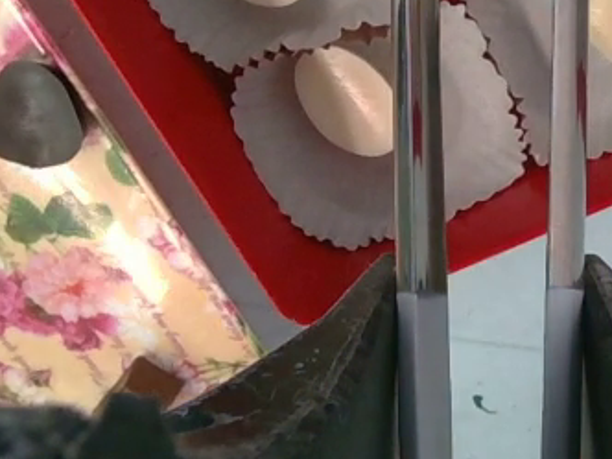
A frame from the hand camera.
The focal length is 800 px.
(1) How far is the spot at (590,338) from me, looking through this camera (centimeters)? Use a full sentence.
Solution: From where the picture was taken, the spot at (590,338) is about 10.9 cm away.
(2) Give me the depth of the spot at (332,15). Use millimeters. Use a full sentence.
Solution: From where the picture was taken, the spot at (332,15) is about 239 mm away.
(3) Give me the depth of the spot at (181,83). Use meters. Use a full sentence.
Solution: The distance from the camera to the spot at (181,83) is 0.245 m.
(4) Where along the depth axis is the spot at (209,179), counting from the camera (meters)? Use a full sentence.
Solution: The spot at (209,179) is at a depth of 0.236 m.
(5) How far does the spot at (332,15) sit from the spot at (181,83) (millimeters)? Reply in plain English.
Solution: Straight-line distance, the spot at (181,83) to the spot at (332,15): 48 mm.
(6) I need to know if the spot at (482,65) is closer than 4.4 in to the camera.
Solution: No
